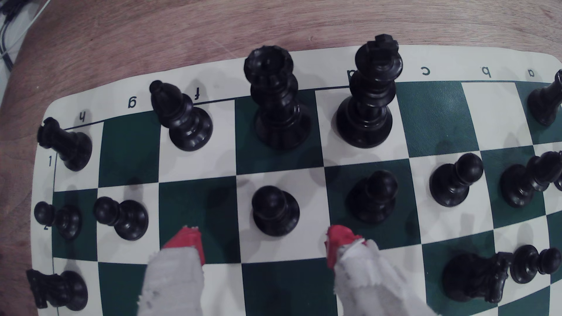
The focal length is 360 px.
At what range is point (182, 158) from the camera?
0.510 feet

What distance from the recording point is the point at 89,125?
0.166m

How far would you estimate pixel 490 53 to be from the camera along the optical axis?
16.2 centimetres

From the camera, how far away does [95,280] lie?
0.141m

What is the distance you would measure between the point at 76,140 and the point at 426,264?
17.3cm

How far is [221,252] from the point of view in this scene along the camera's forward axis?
0.142 m

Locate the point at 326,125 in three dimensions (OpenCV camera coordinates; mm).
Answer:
(14, -17, 155)

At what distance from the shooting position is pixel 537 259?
115 mm

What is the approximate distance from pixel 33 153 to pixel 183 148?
0.115 metres

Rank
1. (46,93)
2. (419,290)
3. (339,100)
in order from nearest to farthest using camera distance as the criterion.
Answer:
(419,290) → (339,100) → (46,93)

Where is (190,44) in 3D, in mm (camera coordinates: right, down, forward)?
(-55, -64, 176)

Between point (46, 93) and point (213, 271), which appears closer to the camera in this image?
point (213, 271)

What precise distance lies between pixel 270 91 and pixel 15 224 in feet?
0.604

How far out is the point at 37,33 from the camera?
0.202 m

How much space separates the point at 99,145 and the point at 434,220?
164 millimetres

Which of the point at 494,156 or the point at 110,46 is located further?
the point at 110,46

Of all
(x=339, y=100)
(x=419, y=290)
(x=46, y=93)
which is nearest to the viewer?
(x=419, y=290)

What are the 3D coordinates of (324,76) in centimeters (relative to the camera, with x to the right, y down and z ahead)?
(1.3, -4.1, 16.3)

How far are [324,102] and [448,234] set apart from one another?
0.261 feet

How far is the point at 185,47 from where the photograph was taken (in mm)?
175

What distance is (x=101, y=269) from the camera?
0.142m

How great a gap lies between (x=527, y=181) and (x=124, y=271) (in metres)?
0.185

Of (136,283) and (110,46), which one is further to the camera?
(110,46)
